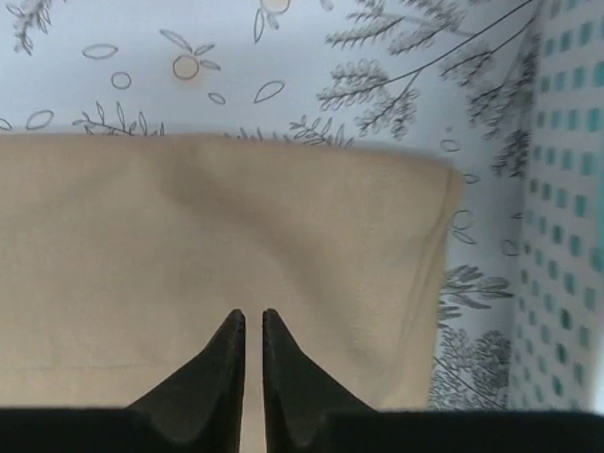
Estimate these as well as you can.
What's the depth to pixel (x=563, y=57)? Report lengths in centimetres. about 16.2 cm
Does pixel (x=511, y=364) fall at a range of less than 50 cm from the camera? yes
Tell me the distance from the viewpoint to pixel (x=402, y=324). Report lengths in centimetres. about 21.5 cm
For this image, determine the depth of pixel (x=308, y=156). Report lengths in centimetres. about 19.1 cm
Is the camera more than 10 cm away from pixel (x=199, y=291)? yes
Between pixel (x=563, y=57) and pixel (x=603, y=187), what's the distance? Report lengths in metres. about 0.077 m
